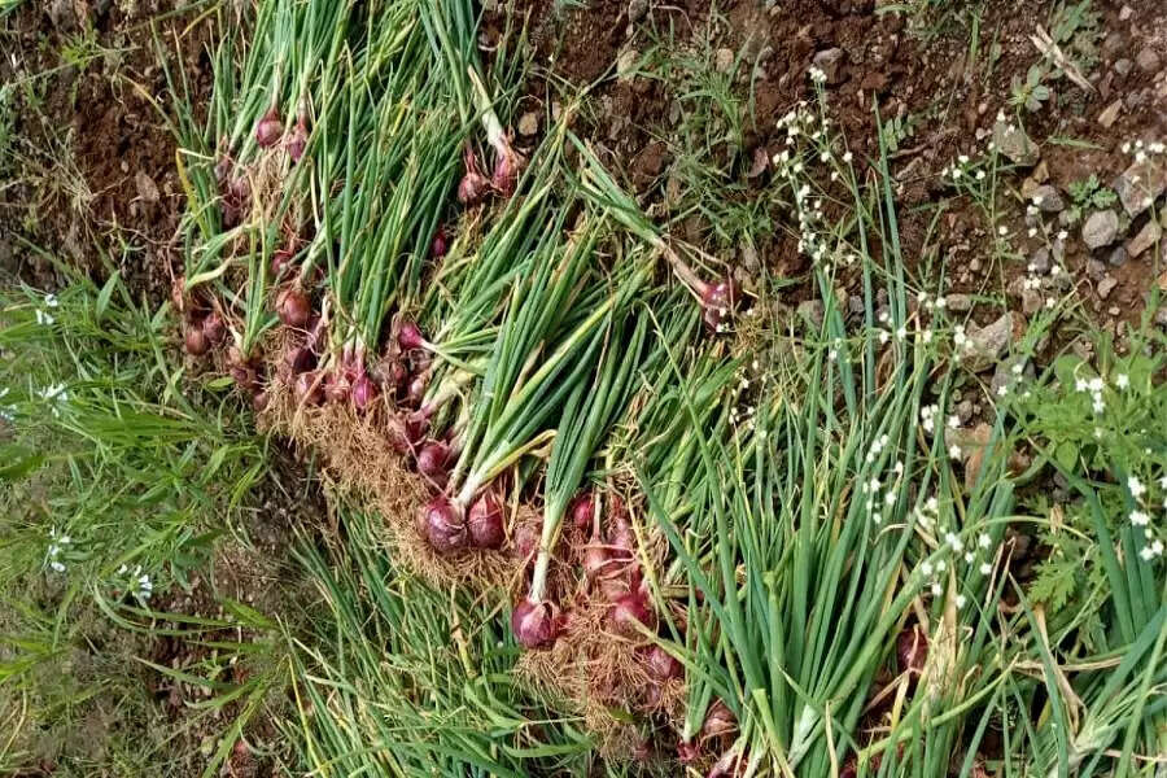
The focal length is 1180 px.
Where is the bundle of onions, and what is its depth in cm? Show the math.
Position in the image: (567, 479)
Edge pixels: (546, 645), (616, 328)
Apparent span = sqrt((616 - 546)**2 + (645 - 328)**2) = 325 px
True span ~ 28.5 cm
Distance from the camera = focal length * true span / apparent span = 1180 * 28.5 / 325 = 103.5 cm
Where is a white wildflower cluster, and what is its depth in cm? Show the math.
Position in the image: (794, 174)
Edge pixels: (799, 103), (824, 261)
Apparent span = sqrt((824 - 799)**2 + (261 - 103)**2) = 160 px
True span ~ 13.8 cm
Distance from the camera = focal length * true span / apparent span = 1180 * 13.8 / 160 = 101.8 cm
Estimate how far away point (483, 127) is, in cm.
110.7
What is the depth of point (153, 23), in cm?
125.9
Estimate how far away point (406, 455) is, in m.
1.086
